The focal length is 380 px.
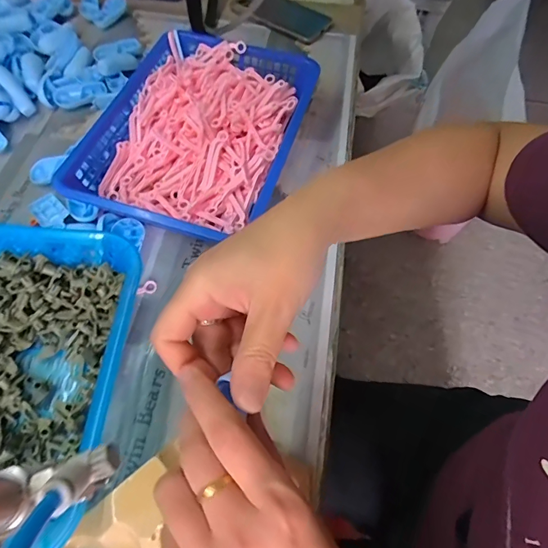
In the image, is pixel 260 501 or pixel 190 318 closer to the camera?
pixel 260 501

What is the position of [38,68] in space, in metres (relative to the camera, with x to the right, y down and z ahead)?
(-0.327, -0.286, 0.522)

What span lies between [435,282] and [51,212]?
1.122 metres

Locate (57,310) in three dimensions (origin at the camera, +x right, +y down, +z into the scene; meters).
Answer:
(-0.206, 0.034, 0.357)

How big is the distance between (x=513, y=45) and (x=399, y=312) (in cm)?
72.4

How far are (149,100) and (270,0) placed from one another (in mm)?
307

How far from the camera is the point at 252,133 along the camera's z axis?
1.441 ft

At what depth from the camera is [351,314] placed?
1.123 meters

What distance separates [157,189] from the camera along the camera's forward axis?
42.4 cm

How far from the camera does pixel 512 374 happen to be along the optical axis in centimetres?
106.5

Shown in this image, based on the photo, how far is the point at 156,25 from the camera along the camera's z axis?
0.594 m

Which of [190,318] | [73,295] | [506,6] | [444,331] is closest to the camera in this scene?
[190,318]

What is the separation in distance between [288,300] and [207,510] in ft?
0.344

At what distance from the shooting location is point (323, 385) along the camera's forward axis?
0.352 meters

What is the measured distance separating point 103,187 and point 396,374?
3.002ft

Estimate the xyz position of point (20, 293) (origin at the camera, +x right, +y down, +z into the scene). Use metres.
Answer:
(-0.239, 0.018, 0.354)

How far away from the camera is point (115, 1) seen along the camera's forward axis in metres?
0.601

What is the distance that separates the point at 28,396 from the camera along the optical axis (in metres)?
0.328

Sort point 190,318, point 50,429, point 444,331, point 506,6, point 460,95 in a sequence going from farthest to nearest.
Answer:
1. point 444,331
2. point 460,95
3. point 506,6
4. point 50,429
5. point 190,318

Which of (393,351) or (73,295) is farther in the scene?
(393,351)

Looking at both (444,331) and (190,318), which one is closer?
(190,318)

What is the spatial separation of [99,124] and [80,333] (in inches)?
9.19

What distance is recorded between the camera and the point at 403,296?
118.1cm
